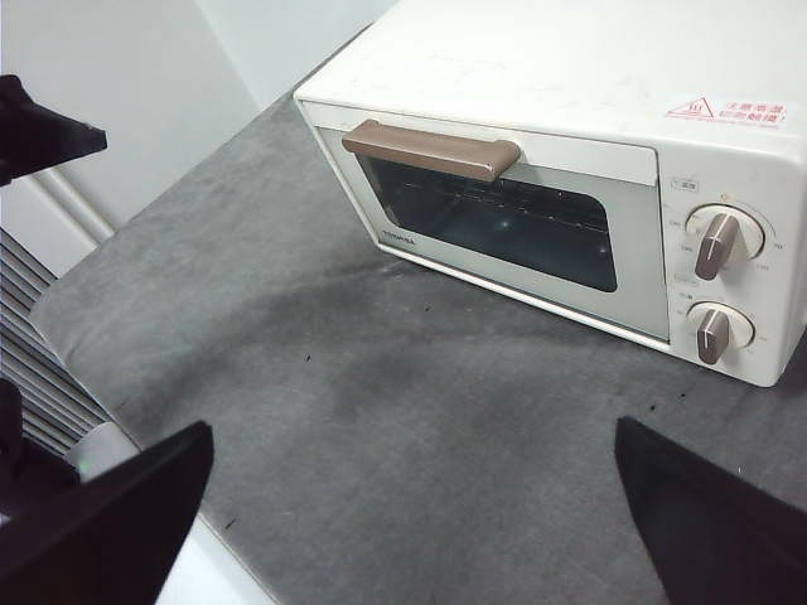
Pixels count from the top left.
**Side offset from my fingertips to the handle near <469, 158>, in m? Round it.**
right 0.03

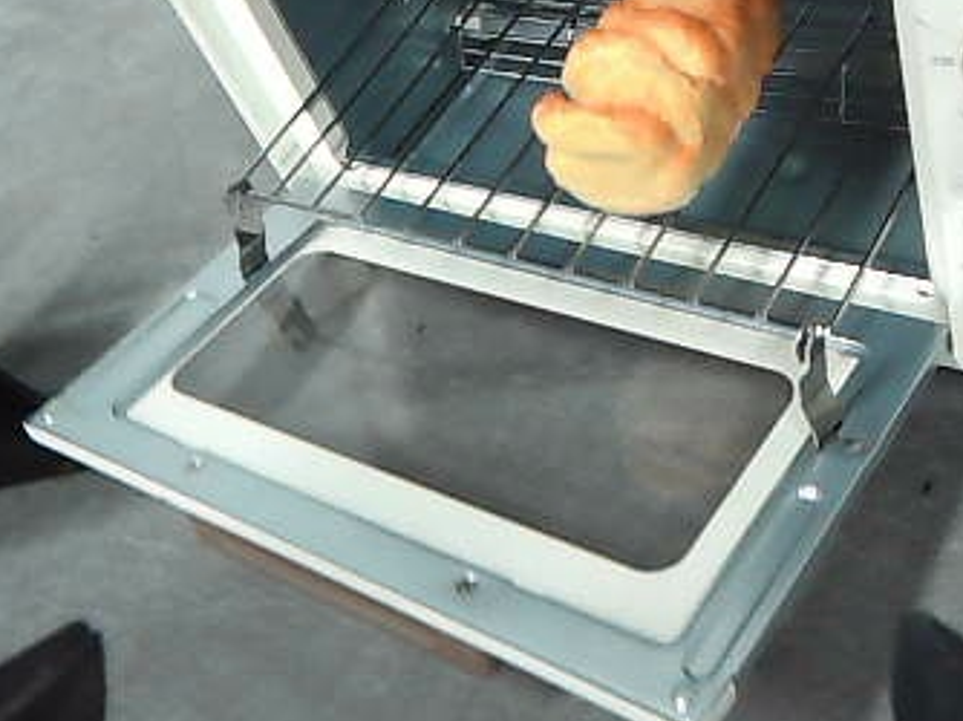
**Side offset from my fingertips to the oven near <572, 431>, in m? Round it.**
right 0.03

